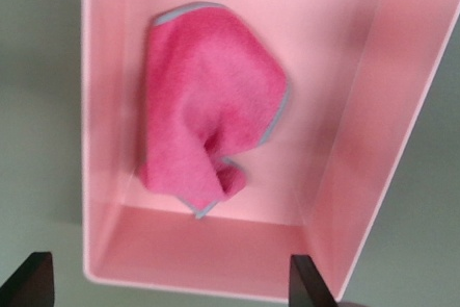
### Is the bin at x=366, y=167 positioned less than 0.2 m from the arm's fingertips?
no

